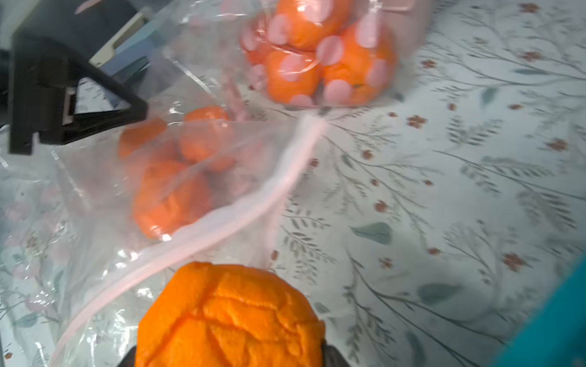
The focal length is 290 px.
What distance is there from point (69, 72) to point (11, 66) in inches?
1.22

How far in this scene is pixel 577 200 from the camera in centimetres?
27.6

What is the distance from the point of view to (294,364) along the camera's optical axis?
0.076 m

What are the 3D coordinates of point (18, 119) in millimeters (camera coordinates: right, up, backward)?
(-169, 37, -154)

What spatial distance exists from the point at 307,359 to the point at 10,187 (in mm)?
497

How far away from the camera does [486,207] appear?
0.280m

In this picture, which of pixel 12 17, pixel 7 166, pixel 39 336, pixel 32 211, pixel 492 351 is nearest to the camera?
pixel 12 17

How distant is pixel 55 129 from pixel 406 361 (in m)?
0.291

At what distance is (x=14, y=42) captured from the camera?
0.484ft

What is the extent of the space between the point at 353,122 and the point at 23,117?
298mm

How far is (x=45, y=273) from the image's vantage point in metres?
0.283

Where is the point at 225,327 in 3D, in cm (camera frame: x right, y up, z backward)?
(-1.8, -3.6, -7.6)

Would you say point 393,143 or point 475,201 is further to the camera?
point 393,143

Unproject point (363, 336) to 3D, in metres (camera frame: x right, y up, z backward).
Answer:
(0.052, -0.109, -0.234)

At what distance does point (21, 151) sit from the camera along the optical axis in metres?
0.160

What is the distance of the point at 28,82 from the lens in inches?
6.00

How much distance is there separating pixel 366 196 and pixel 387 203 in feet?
0.061

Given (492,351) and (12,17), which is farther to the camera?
(492,351)

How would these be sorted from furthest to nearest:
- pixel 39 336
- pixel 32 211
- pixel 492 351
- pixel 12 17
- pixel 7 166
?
pixel 7 166 > pixel 32 211 > pixel 39 336 > pixel 492 351 > pixel 12 17

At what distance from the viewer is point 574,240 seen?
0.855 ft

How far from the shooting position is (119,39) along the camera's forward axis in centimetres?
44.3

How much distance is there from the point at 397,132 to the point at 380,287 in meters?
0.153

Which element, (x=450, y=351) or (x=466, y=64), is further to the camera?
(x=466, y=64)
